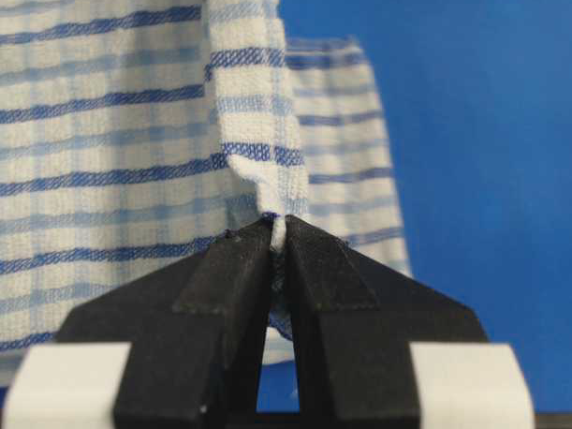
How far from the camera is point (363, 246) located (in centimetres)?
23.3

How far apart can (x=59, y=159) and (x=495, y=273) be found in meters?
0.184

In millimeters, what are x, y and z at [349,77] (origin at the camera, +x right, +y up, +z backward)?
(27, 59, -255)

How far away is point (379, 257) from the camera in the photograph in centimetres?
23.2

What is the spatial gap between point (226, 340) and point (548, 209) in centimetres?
21.7

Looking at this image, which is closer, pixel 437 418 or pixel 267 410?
pixel 437 418

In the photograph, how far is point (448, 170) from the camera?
0.866 feet

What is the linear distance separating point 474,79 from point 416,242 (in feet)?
0.293

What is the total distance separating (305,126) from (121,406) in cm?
18.9

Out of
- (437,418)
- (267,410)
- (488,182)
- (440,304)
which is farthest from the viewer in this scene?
(488,182)

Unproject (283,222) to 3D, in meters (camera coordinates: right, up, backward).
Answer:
(-0.001, -0.002, -0.141)

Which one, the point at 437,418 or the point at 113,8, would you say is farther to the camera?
the point at 113,8

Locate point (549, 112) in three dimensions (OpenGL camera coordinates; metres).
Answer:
(0.125, 0.048, -0.283)

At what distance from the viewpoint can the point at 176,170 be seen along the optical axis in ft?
0.766

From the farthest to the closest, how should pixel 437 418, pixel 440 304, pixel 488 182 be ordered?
pixel 488 182
pixel 440 304
pixel 437 418

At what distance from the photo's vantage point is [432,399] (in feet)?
0.233

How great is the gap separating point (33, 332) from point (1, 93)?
0.098 meters

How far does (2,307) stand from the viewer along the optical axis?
213mm

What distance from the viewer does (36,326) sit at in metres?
0.212

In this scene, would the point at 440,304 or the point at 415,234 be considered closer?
the point at 440,304

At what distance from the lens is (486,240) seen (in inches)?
10.07

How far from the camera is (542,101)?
0.285m

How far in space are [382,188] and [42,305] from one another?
13.7cm
